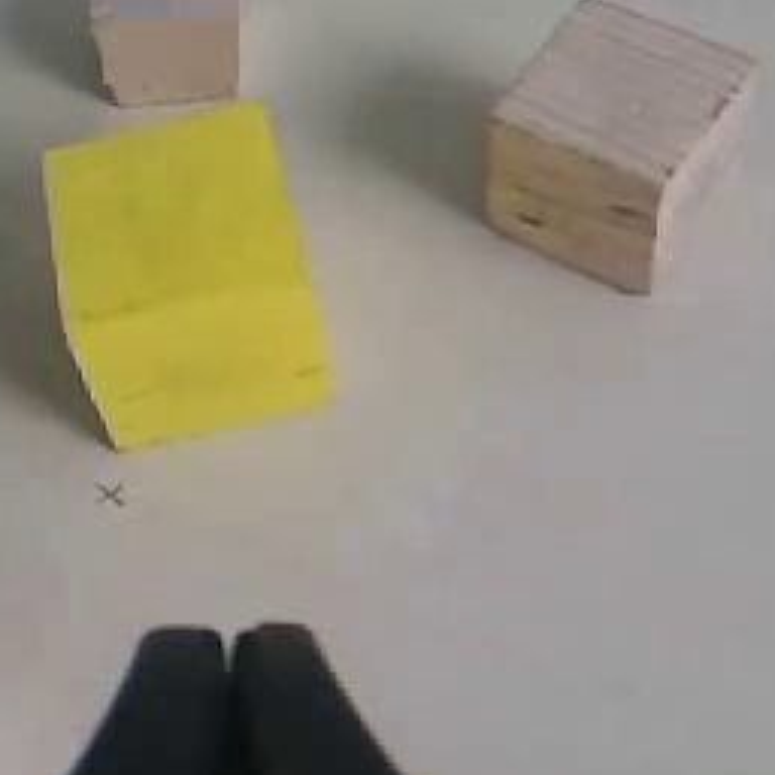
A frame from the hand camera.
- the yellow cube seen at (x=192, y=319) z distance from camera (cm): 35.9
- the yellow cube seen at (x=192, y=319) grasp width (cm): 5.9
